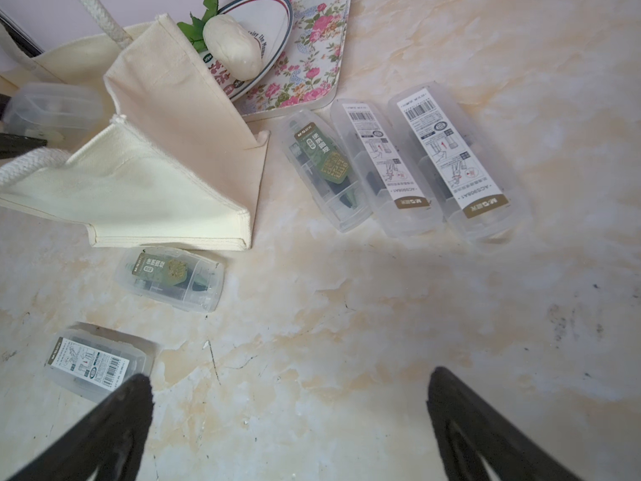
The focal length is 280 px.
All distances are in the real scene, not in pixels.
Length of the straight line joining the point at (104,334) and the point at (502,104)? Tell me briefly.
41.3 cm or so.
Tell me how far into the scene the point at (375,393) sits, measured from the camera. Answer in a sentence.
I'd say 18.9 cm.
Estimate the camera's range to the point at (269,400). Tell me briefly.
20.5 cm or so.
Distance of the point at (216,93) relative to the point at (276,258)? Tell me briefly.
Looks like 13.6 cm.
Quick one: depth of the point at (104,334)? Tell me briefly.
Depth: 27.3 cm.
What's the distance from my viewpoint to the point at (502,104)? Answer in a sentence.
Its depth is about 23.4 cm.
